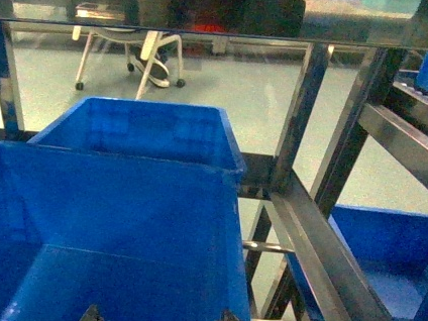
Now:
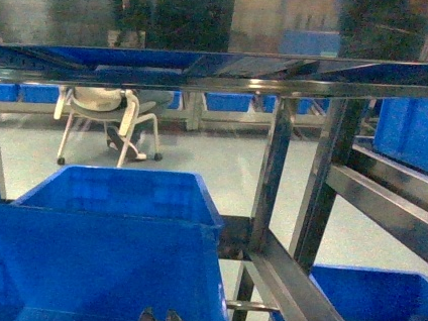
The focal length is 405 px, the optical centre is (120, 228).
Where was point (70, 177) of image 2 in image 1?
[89, 109]
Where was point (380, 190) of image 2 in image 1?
[415, 134]
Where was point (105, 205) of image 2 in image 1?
[124, 139]
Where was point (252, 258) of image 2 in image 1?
[272, 198]
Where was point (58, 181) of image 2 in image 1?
[77, 114]
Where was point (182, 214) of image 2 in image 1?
[203, 151]
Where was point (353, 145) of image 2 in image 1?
[394, 82]
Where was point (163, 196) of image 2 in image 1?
[184, 131]
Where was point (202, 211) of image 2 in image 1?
[224, 149]
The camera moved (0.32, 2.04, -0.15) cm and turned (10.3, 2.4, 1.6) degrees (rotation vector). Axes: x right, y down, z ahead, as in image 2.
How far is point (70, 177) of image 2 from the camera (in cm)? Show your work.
Same point in image 1: (89, 109)
Lens distortion: small
Corrected for the turn = (89, 109) rotated by (-10.3, -2.4, -1.6) degrees = (71, 186)
Shift in y = 186 - 177 = 9 px, too small to triangulate
Depth by eye ~ 97.0 cm
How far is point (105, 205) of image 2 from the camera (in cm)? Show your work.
Same point in image 1: (124, 139)
Lens distortion: small
Corrected for the turn = (124, 139) rotated by (-10.3, -2.4, -1.6) degrees = (106, 213)
Shift in y = 213 - 205 = 8 px, too small to triangulate
Depth by eye ~ 100.3 cm
